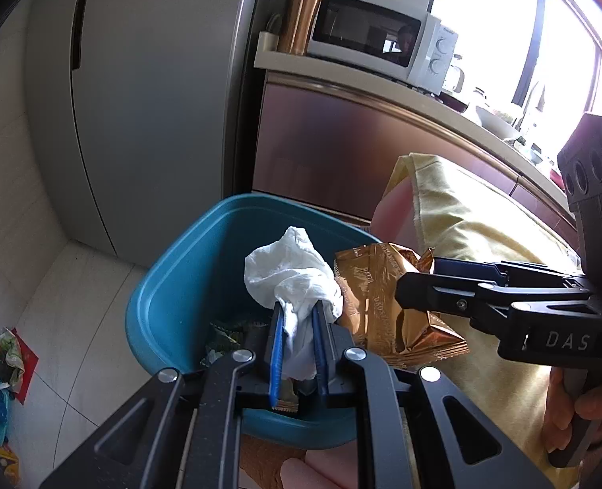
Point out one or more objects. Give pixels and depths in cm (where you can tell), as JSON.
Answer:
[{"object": "microwave", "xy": [378, 41]}, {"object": "grey fridge", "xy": [155, 108], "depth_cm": 40.1}, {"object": "wrapper", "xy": [378, 303], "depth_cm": 14.1}, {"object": "crumpled white tissue", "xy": [291, 271], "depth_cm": 12.9}, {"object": "open teal bin", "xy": [183, 275], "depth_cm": 19.2}]

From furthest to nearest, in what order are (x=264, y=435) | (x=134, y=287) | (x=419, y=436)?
(x=134, y=287) → (x=264, y=435) → (x=419, y=436)

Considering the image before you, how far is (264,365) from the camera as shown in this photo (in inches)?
2.96

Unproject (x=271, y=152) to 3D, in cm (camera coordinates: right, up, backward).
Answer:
(-7.0, 22.2, -55.9)

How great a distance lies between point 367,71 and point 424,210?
52.7 centimetres

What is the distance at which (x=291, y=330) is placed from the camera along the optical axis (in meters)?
0.110

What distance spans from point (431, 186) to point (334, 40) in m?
0.532

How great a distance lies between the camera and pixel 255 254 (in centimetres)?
14.3

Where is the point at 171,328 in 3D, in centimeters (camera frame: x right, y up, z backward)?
(-11.5, -7.5, -18.7)

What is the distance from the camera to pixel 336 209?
2.121ft

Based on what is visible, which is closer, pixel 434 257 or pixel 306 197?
pixel 434 257

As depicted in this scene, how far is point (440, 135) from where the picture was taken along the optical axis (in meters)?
0.454

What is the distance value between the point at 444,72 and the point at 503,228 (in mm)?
584

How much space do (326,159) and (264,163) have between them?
15.5 cm

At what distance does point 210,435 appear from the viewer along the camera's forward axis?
0.042 metres

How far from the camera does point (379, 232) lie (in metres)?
0.435

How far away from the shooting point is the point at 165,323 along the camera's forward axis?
17.4 cm

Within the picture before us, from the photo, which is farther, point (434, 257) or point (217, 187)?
point (217, 187)
